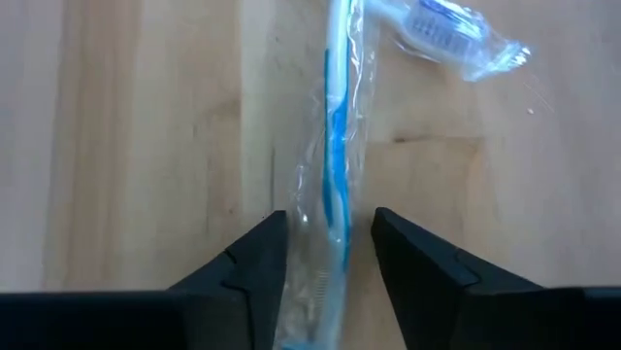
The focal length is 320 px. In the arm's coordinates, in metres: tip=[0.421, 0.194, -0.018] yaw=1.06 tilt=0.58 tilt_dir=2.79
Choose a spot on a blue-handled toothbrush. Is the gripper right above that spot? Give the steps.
Blue-handled toothbrush: at (336, 166)
Going straight down, the gripper lands at: (340, 226)
Gap right in the picture ~ 0.000 m
Gap up in the picture ~ 0.015 m
Picture right, in the arm's axes = (cos(yaw), sin(yaw)) = (cos(1.06), sin(1.06)) = (0.489, 0.872)
Picture up, in the arm's axes = (-sin(yaw), cos(yaw)) = (-0.872, 0.489)
Move = gap right * picture right + gap up * picture up = 0.000 * (0.489, 0.872) + 0.015 * (-0.872, 0.489) = (-0.013, 0.007) m
Target = tip + move = (0.421, 0.194) + (-0.013, 0.007) = (0.408, 0.201) m
Length of the move = sqrt((-0.013)**2 + 0.007**2) = 0.015 m
Lined up (within 0.02 m)? 0.015 < 0.02, so yes
